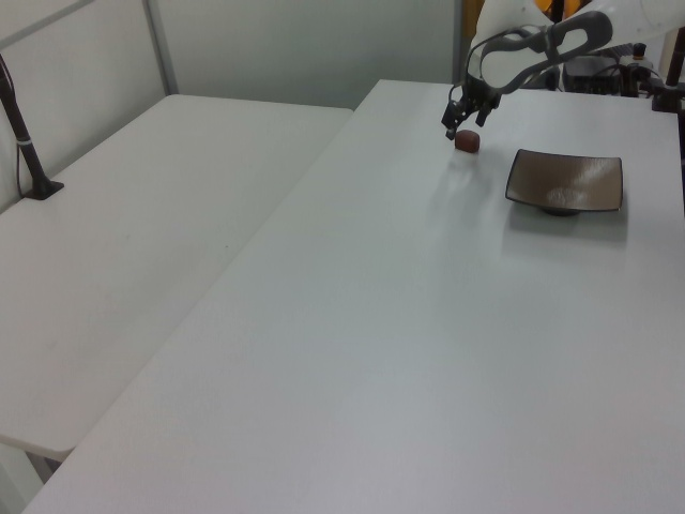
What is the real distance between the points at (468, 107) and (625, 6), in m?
0.433
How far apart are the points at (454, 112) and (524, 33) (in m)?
0.247
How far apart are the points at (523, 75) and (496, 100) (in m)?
0.298
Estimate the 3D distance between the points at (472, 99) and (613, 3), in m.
0.402
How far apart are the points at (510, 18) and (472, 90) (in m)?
0.182
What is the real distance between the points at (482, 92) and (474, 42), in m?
0.108
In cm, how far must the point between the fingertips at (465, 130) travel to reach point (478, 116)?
4.8
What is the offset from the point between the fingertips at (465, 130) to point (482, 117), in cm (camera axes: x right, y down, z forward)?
4.0, -3.0, 0.0
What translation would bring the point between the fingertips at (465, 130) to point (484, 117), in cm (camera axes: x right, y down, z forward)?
4.3, -2.9, -0.6
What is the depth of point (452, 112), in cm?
141.7
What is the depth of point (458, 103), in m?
1.407
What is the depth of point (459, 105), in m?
1.400
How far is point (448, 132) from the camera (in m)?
1.474
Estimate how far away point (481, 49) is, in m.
1.309
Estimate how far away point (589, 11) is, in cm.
106.5
